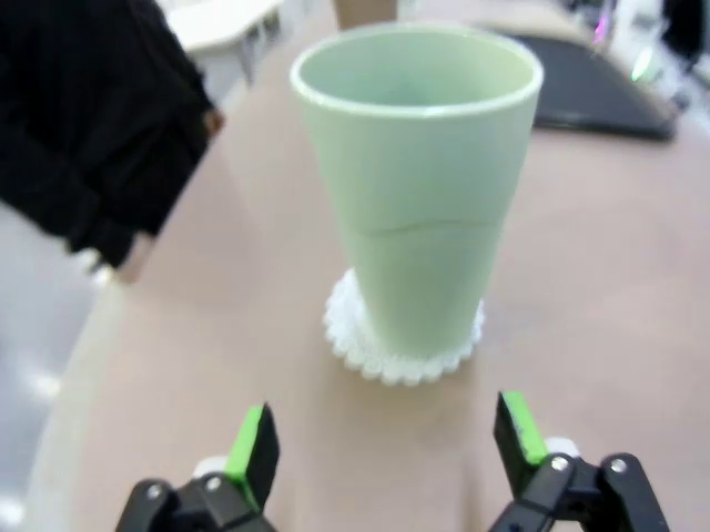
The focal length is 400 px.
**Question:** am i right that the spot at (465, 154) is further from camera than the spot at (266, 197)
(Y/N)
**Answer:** N

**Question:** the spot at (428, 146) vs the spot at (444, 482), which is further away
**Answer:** the spot at (444, 482)

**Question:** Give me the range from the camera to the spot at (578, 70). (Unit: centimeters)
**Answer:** 47.5 centimeters

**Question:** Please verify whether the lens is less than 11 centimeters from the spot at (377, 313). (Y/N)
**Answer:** N

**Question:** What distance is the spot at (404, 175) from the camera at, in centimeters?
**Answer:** 11.5 centimeters

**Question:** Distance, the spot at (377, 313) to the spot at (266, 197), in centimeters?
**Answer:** 18.7 centimeters

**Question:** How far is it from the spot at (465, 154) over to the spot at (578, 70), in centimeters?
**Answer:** 53.8 centimeters

